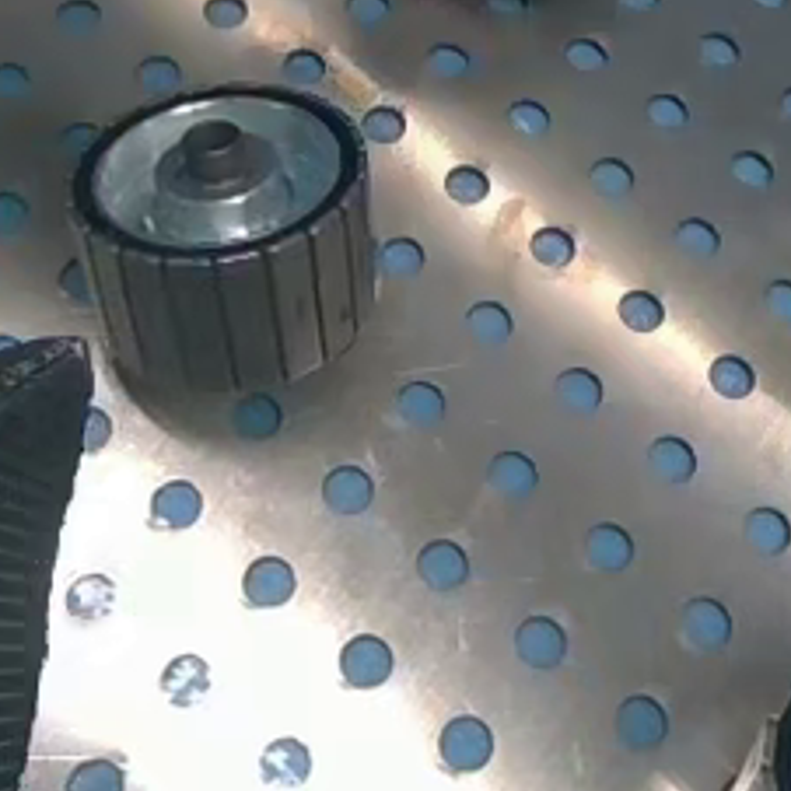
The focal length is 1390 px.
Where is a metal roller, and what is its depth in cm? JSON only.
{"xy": [225, 197], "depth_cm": 17.7}
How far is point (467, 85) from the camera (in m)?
0.23
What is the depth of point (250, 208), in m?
0.18
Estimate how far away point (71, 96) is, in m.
0.22
